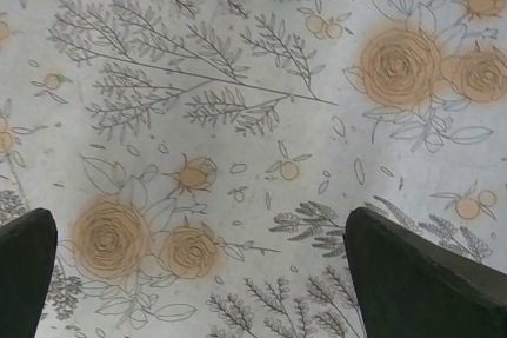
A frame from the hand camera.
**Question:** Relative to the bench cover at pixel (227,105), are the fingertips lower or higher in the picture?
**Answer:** lower

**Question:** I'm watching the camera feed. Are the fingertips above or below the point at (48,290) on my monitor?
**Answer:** above

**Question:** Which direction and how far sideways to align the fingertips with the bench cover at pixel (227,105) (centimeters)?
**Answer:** right: 1.4 cm

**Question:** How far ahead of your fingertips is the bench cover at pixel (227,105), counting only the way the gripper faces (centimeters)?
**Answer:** 10.7 cm

